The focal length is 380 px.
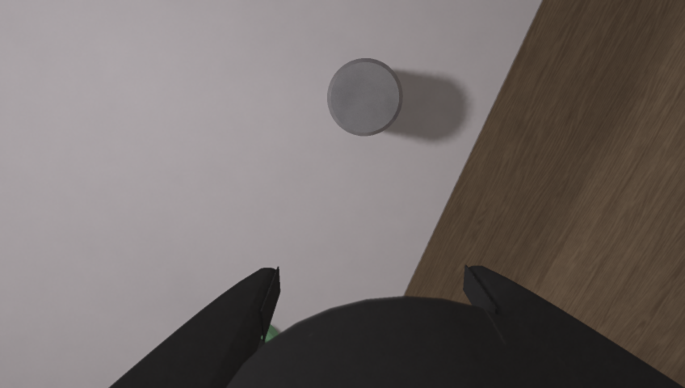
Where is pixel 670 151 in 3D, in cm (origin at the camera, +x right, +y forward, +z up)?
(96.0, 110.5, 12.4)

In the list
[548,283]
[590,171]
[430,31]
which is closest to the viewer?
[430,31]

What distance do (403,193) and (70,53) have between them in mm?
455

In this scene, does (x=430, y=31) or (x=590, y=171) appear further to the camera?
(x=590, y=171)

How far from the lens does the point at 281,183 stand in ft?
1.652

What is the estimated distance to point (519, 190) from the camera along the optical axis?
1.152 metres

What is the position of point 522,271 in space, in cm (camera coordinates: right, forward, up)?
(58.2, 122.1, -25.0)

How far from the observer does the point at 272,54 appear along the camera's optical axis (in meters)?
0.461

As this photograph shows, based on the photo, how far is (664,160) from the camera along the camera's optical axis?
1113 millimetres

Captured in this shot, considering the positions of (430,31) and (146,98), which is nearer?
(430,31)

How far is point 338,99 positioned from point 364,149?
0.131 m

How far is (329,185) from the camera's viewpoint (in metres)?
0.502

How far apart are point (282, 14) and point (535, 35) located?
2.855ft

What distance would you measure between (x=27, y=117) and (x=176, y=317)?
335 millimetres

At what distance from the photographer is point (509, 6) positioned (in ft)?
1.437

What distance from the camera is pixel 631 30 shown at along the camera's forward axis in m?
1.025

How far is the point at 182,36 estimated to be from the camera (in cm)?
46.0
